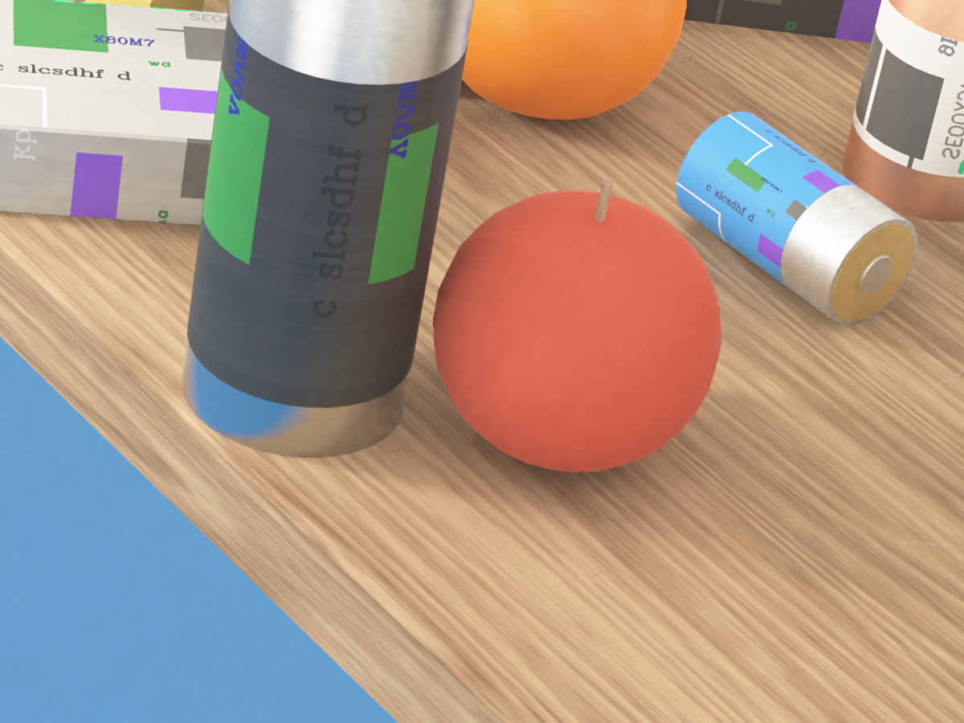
- the battery @ (796, 218) length estimate: 6.8 centimetres
- the battery @ (796, 218) depth (from camera): 91.6 centimetres
- object width the battery @ (796, 218): 3.2 centimetres
